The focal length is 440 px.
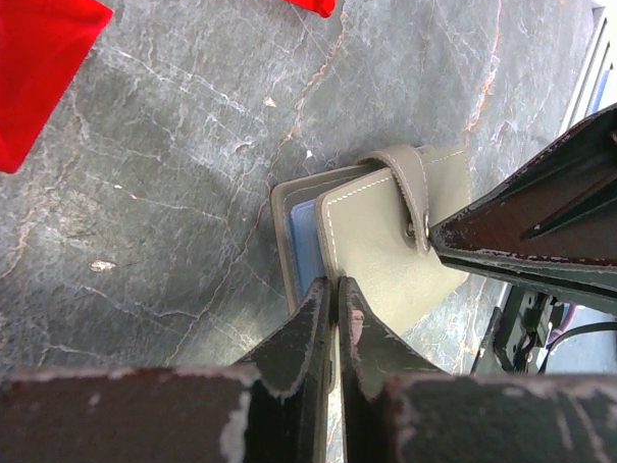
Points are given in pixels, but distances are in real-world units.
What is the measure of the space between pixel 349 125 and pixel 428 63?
70 millimetres

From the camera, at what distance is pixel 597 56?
44.6 centimetres

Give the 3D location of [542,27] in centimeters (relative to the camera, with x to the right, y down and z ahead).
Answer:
(17.8, -15.6, 32.1)

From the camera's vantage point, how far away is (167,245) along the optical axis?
0.127 meters

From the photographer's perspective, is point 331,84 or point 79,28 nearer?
point 79,28

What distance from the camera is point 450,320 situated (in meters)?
0.249

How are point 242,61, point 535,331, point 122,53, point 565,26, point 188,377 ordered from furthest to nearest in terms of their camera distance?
1. point 565,26
2. point 535,331
3. point 242,61
4. point 122,53
5. point 188,377

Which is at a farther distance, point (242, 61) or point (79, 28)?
point (242, 61)

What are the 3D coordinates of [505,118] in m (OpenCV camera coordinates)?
(0.132, -0.075, 0.286)

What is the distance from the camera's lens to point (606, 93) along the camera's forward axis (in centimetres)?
48.1

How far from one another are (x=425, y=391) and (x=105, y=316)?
104mm

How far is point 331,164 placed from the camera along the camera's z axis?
17.1cm

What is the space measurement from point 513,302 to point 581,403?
30.9 centimetres

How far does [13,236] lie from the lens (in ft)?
0.333

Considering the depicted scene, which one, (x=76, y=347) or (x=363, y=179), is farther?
(x=363, y=179)

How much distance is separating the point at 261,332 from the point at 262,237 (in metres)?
0.033

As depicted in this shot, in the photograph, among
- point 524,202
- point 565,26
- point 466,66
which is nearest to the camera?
point 524,202

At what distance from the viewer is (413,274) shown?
0.177 m

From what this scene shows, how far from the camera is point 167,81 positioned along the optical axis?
123 mm

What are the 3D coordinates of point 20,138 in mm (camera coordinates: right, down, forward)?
(-59, -19, 95)

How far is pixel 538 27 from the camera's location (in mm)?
317

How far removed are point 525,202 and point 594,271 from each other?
0.038 m

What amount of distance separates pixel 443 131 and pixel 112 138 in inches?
6.64
